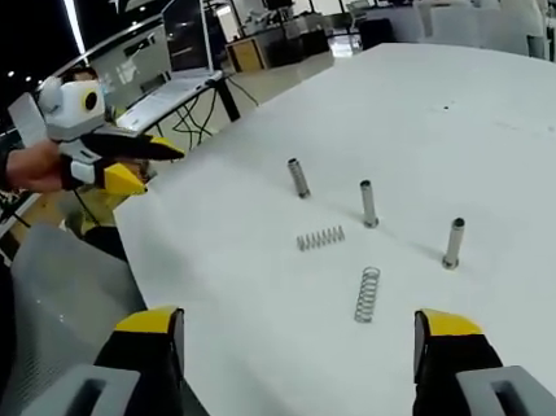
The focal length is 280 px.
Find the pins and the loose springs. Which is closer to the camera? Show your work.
Pins: at (367, 205), depth ≈ 28.0 cm
Loose springs: at (319, 236), depth ≈ 31.0 cm
Compare the depths: 28.0 < 31.0
Answer: pins
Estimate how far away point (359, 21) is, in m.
4.064
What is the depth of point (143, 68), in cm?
474.6
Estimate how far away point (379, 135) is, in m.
0.444
